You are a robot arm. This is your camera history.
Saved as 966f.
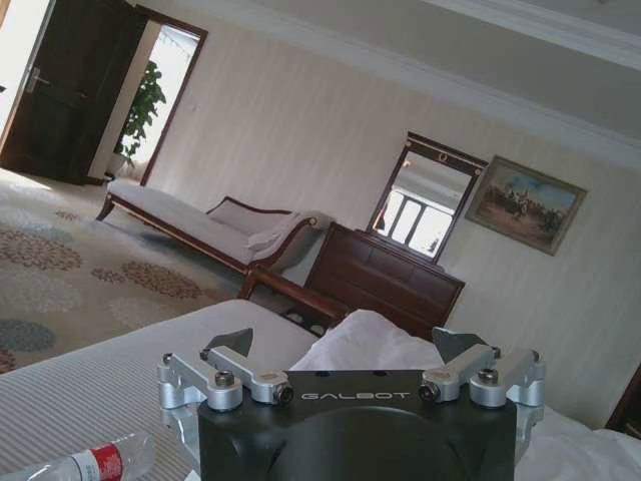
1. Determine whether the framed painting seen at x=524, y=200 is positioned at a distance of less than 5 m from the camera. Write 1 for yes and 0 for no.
1
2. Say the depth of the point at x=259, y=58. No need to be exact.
Close to 3.9 m.
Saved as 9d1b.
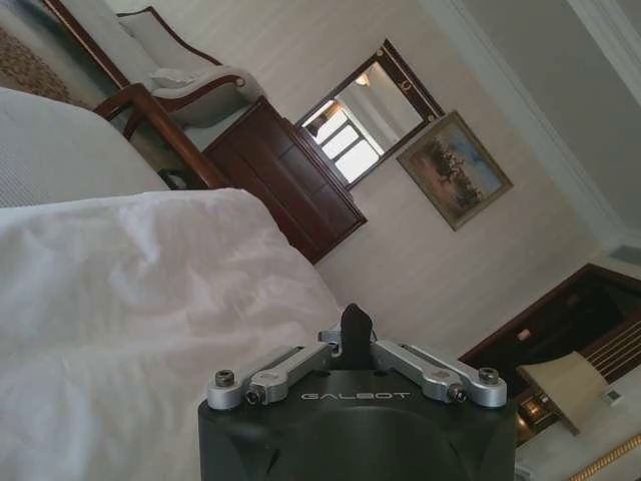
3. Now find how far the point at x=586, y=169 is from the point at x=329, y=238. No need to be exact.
About 2.2 m, straight-line.
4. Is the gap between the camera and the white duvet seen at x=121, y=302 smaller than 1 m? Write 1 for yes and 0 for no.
1
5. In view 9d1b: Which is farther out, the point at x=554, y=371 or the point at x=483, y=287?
The point at x=483, y=287, by depth.
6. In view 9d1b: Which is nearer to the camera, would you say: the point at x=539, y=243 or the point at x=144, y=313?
The point at x=144, y=313 is closer.
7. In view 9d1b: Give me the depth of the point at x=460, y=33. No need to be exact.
Somewhere near 3.1 m.
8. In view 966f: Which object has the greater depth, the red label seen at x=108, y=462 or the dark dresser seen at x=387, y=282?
Probably the dark dresser.
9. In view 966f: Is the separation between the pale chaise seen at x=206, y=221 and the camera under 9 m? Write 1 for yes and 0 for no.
1
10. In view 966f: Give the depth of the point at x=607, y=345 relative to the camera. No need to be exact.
3.3 m from the camera.
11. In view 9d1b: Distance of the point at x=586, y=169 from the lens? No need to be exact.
Roughly 3.2 m.
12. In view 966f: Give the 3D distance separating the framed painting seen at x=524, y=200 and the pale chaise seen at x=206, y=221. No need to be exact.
About 2.8 m apart.
